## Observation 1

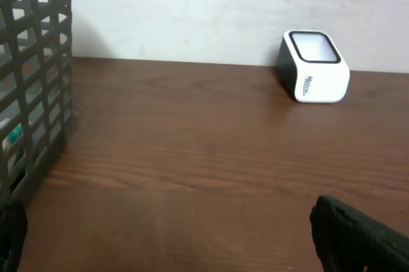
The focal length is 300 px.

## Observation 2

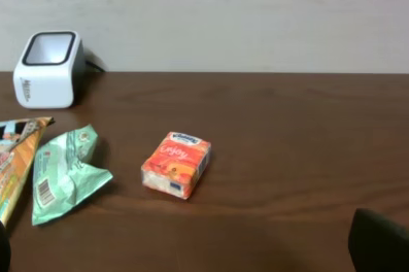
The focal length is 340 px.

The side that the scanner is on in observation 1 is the right.
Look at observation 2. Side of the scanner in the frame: left.
